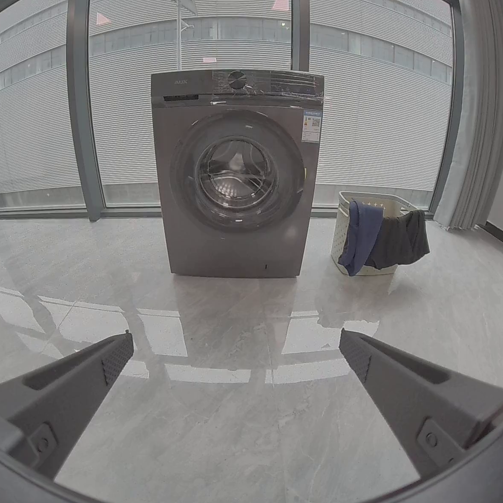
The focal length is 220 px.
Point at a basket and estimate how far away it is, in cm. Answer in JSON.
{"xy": [392, 205], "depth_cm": 103.8}
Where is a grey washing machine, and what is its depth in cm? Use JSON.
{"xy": [236, 137], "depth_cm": 72.6}
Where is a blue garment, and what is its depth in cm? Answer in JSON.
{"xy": [364, 217], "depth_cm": 80.1}
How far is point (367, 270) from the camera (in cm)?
95.4
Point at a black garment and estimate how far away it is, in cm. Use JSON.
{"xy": [400, 239], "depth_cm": 82.5}
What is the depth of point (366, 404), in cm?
45.6
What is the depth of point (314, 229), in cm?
145.0
